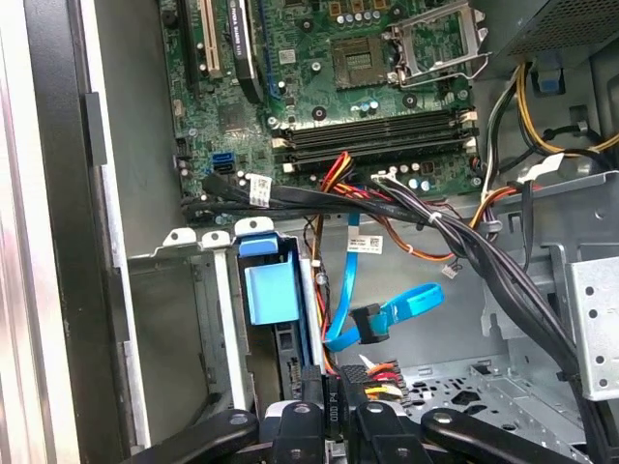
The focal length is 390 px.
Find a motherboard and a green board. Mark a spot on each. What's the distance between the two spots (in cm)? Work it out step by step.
Motherboard: pixel (284, 84), depth ≈ 31.5 cm
Green board: pixel (216, 120), depth ≈ 31.6 cm
Gap across the image ≈ 6.4 cm
Depth gap = 31.6 - 31.5 = 0.1 cm
Straight-line distance = sqrt(gap across the image^2 + depth gap^2) = sqrt(6.4^2 + 0.1^2) = 6.4 cm
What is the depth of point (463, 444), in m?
0.10
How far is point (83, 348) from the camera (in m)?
0.16
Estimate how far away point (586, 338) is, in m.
0.17
